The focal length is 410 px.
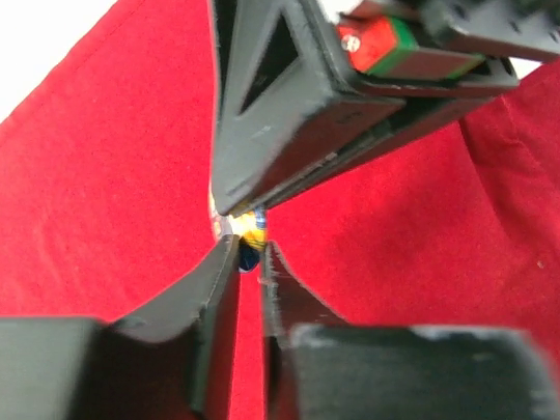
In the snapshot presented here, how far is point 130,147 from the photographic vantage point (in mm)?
361

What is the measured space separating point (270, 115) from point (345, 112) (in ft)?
0.091

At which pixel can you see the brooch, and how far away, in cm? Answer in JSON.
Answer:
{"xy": [247, 225], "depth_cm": 14.1}

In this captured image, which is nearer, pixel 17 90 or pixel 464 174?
pixel 464 174

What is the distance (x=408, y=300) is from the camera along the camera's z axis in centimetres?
24.4

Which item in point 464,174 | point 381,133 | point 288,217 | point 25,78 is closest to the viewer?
point 381,133

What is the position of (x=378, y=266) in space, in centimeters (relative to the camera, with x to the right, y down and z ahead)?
(6.0, 3.4, 25.5)

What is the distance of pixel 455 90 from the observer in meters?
0.089

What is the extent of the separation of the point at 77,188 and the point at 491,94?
36.6 centimetres

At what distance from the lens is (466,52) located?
0.075m

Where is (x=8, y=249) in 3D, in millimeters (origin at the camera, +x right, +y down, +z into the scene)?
(-270, 39, 393)

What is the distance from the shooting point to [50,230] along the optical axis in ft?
1.233

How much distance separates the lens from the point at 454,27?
63 millimetres

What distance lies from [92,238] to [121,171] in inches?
2.52

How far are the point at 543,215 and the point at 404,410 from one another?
23.3cm

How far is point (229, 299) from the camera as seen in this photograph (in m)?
0.090

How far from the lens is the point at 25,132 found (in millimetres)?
425

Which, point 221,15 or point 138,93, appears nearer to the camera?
point 221,15
